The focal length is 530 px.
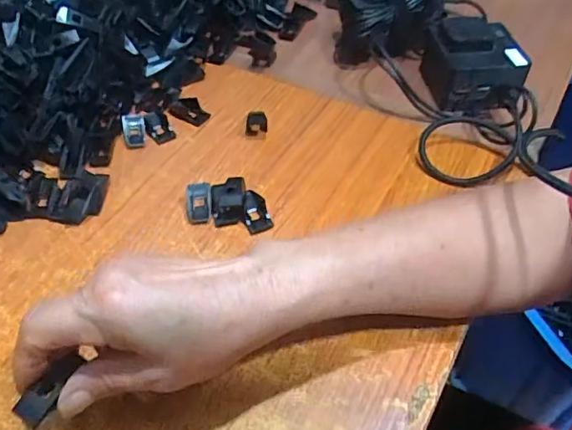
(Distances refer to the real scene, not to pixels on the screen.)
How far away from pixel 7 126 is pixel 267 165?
229 millimetres

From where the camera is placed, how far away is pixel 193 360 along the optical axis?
25.5 cm

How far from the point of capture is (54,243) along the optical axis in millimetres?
391

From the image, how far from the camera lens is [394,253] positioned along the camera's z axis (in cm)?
29.6

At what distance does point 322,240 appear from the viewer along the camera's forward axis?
0.30 metres

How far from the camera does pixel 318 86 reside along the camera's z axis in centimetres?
52.7

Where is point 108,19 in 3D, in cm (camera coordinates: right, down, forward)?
(-18.1, -19.9, 53.2)

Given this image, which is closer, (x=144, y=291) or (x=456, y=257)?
(x=144, y=291)

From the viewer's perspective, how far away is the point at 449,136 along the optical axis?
0.47 metres

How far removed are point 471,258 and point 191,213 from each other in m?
0.20

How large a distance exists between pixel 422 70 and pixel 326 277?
33.6 cm

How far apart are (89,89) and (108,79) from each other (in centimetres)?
2.7

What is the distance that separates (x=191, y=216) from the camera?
0.40 metres

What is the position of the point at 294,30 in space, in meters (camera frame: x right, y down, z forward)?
(0.009, -0.203, 0.584)

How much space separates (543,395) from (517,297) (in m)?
0.53

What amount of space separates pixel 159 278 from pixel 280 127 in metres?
0.24

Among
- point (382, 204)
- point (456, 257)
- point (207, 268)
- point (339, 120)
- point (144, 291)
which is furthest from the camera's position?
point (339, 120)

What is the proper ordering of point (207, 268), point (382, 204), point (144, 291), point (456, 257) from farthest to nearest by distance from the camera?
point (382, 204) > point (456, 257) > point (207, 268) > point (144, 291)

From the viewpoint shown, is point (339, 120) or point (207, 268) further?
point (339, 120)

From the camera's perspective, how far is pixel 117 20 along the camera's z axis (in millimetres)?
529

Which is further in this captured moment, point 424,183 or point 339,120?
point 339,120

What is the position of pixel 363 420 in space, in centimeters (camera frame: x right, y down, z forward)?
(4.4, 11.7, 30.6)

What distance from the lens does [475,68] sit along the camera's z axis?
467mm
